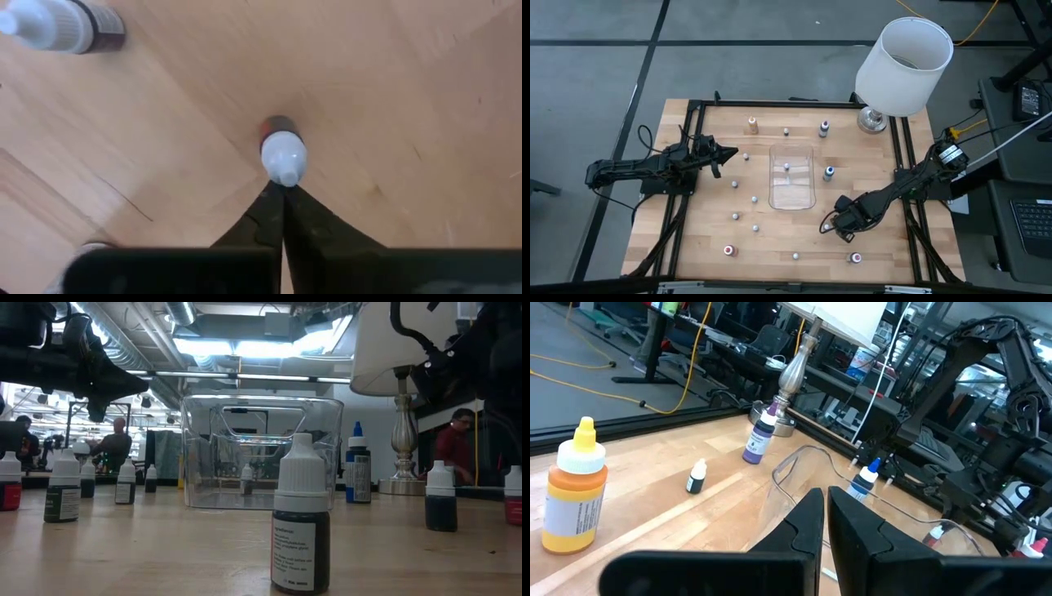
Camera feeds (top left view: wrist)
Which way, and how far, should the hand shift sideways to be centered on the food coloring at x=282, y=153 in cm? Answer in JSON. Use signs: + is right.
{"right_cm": -0.3}
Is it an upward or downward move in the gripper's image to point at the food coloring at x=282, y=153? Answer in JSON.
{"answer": "up"}
